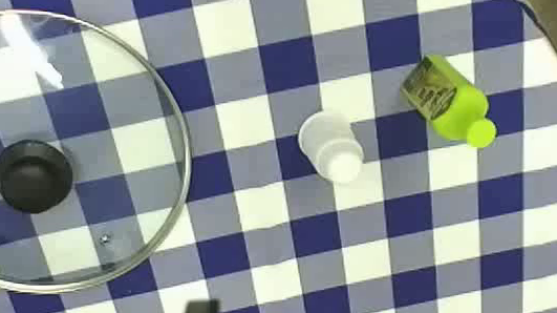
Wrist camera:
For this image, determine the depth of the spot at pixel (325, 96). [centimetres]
64cm
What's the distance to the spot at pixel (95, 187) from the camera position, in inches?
25in
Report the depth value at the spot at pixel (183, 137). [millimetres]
632mm
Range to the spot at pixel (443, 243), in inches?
28in
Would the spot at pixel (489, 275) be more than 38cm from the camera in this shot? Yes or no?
yes
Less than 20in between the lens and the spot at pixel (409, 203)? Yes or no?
no
